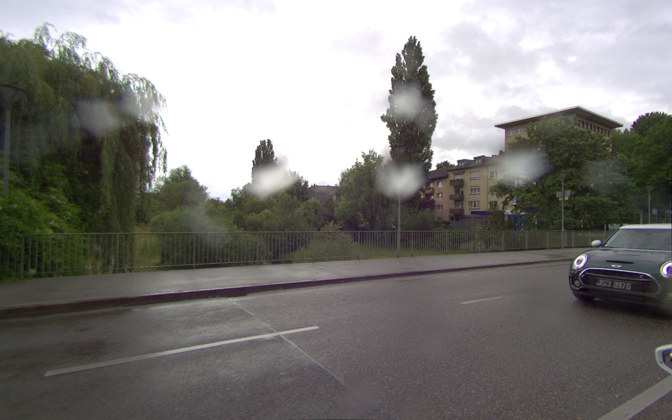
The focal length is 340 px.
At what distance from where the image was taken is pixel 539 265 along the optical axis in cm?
1130

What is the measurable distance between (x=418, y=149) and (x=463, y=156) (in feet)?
51.8

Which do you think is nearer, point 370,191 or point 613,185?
point 613,185

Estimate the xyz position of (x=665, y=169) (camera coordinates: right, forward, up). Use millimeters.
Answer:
(37843, 39908, 4763)

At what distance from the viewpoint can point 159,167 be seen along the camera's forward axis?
52.5 feet

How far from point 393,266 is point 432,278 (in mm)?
1807

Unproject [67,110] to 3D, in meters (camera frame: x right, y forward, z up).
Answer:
(-9.18, 11.68, 3.32)

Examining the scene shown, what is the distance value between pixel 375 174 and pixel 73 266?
57.3 m

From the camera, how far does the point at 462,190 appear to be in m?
71.7

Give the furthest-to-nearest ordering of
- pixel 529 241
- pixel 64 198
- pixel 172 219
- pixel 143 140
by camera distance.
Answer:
1. pixel 172 219
2. pixel 529 241
3. pixel 143 140
4. pixel 64 198

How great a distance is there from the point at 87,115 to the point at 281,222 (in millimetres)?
46640

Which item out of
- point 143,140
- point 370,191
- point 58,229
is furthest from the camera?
point 370,191

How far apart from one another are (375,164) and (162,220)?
1926 inches

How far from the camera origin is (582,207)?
36626mm

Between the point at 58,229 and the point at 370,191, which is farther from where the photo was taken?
the point at 370,191

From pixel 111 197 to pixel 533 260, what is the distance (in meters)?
15.8

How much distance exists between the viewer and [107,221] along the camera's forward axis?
503 inches

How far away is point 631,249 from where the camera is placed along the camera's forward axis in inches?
235

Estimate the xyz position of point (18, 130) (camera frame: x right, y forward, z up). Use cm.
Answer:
(-974, 1047, 240)

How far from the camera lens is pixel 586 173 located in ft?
123

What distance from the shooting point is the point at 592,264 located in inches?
248

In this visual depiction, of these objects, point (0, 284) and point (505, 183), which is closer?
point (0, 284)

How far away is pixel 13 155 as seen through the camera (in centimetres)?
1017
